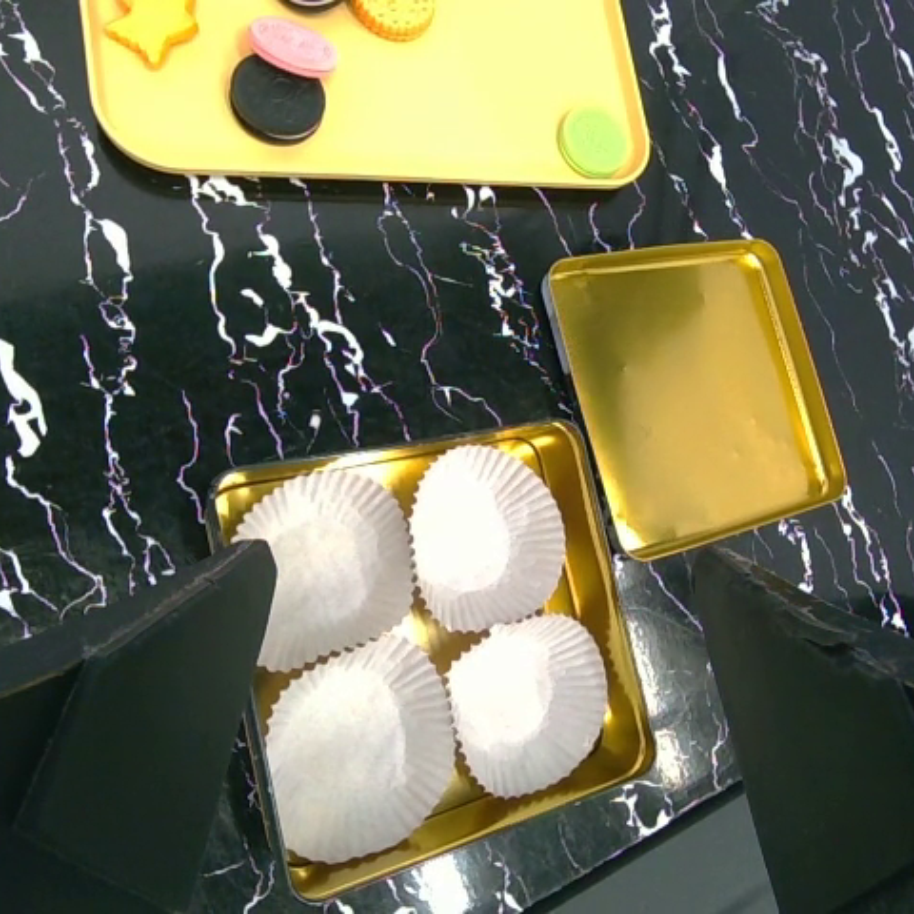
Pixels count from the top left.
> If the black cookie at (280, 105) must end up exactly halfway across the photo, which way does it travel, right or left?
right
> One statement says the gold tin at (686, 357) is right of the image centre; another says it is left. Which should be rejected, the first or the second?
the second
